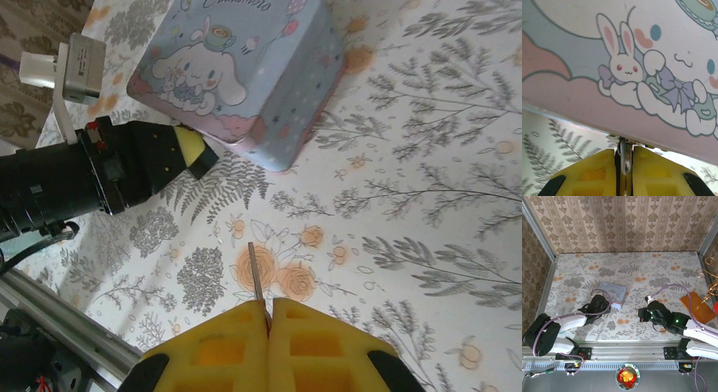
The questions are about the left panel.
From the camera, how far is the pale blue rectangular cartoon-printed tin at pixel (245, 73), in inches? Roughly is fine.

roughly 9 inches

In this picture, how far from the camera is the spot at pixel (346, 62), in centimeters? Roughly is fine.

roughly 28 centimeters

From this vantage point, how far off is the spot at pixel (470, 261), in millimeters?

roughly 201 millimeters

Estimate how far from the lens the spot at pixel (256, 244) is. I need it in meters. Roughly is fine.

roughly 0.28 meters

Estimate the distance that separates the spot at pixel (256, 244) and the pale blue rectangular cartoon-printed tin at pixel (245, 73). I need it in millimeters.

roughly 142 millimeters

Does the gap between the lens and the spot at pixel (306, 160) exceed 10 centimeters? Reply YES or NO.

YES

